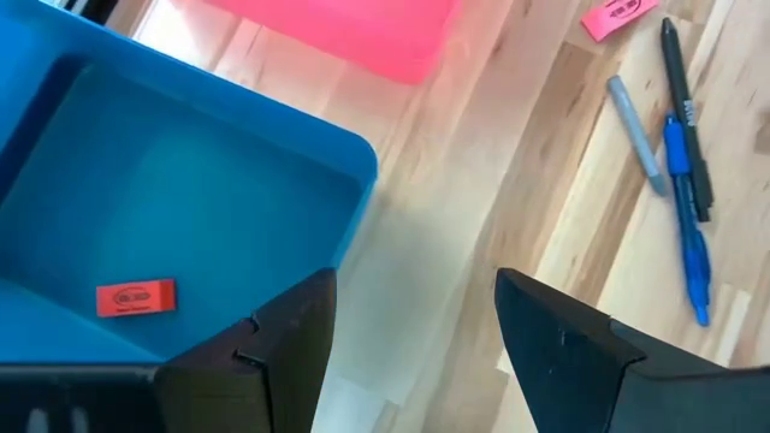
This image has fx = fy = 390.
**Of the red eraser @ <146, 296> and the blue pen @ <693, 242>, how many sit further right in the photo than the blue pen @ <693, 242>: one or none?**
None

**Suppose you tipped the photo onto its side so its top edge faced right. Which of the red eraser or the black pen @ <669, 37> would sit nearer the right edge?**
The black pen

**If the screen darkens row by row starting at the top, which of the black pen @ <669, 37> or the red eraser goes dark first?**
The black pen

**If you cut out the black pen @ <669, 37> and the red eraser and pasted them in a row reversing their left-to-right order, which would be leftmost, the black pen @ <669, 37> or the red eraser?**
The black pen

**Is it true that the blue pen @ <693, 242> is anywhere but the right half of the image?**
No

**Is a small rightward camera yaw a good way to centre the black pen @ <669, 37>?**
Yes

